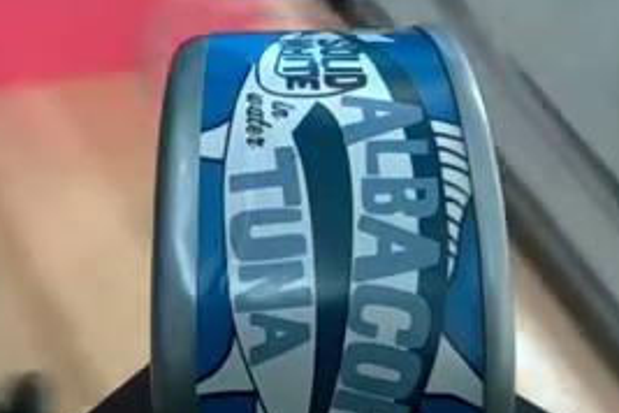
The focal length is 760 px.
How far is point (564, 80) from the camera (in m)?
1.877
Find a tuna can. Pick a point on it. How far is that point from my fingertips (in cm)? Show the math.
Where the fingertips would meet: pixel (313, 390), depth ≈ 10.9 cm
Tuna can: pixel (335, 302), depth ≈ 7.3 cm
Forward = object depth − fingertip depth = 7.3 − 10.9 = -3.6 cm
Right of the fingertips ≈ -0.1 cm
Down from the fingertips ≈ -1.5 cm
Distance = √(forward² + right² + down²) = √((-3.6)² + (-0.1)² + (-1.5)²) = 3.9 cm
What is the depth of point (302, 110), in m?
0.082
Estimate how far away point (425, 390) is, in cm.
7.1
